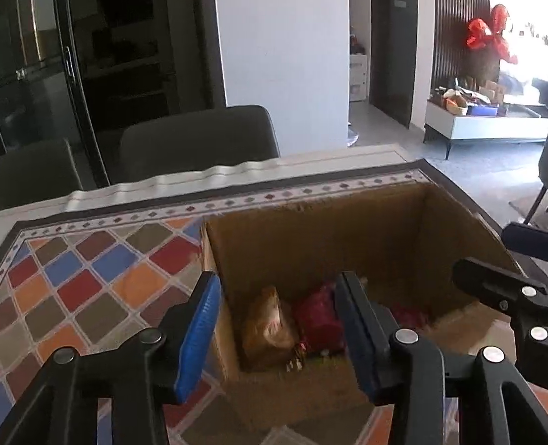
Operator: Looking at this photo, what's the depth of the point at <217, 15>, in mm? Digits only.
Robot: 1037
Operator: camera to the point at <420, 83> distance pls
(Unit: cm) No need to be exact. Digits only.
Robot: 228
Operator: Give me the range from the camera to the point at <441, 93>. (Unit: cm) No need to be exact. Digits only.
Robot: 202
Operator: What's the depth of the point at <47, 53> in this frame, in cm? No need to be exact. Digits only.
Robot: 103
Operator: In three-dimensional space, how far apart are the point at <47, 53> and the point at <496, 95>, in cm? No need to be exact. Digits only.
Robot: 321
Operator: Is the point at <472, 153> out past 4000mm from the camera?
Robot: No.
